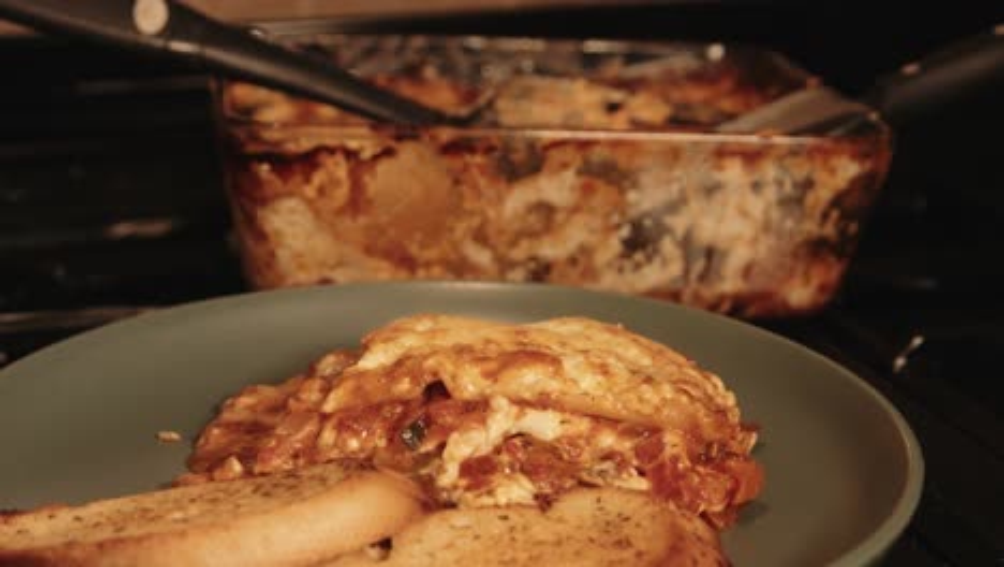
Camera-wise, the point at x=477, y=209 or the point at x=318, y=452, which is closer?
point at x=318, y=452

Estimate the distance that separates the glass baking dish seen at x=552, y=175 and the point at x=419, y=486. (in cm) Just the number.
19.2

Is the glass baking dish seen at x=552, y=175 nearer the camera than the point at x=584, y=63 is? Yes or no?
yes

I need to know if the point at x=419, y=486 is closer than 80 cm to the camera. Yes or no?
yes

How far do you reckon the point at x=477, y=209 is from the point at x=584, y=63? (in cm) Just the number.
19.5

